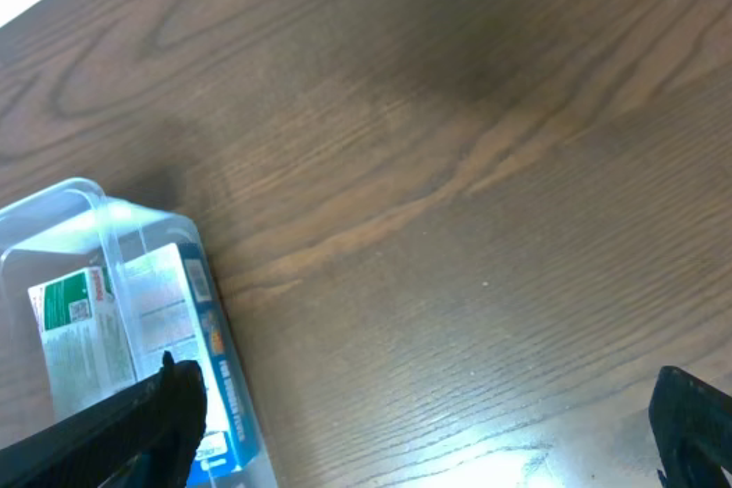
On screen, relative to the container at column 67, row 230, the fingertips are lower.
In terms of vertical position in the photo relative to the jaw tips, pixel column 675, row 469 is further down.
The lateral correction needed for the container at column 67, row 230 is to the left.
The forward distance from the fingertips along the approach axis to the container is 8.9 in.
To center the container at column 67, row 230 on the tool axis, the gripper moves 10.4 in to the left and 2.4 in down.
